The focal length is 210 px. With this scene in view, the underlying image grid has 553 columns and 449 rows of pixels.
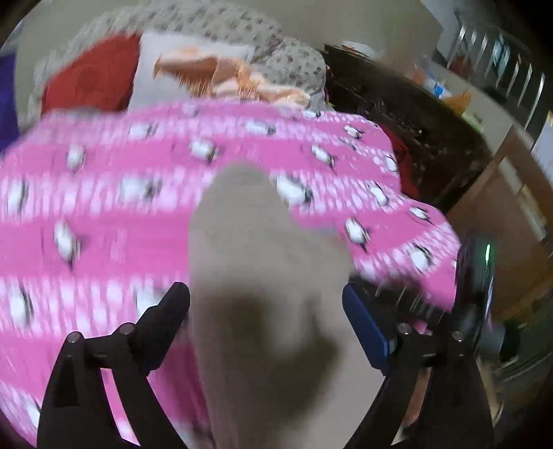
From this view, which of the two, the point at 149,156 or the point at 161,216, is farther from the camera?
the point at 149,156

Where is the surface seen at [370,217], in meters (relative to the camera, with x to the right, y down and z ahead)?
(0.165, -0.014, 0.311)

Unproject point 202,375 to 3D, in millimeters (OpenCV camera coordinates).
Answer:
(-51, 119, 134)

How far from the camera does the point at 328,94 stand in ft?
3.10

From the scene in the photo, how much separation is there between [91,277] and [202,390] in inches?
5.83

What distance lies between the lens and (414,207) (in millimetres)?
360

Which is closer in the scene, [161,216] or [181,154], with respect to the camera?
[161,216]

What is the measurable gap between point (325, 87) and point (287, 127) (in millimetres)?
707

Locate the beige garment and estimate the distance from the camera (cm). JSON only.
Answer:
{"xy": [256, 276], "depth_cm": 17.9}

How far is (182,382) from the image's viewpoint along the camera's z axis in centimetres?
13.1

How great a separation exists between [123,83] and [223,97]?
353 millimetres

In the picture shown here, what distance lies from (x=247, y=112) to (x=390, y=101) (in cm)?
67.7

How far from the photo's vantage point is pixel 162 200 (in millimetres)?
199

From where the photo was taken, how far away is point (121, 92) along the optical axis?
1.492 feet

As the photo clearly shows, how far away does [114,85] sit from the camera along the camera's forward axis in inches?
16.81

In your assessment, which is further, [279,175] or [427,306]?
[279,175]

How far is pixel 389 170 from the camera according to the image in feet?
1.52

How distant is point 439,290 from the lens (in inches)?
9.78
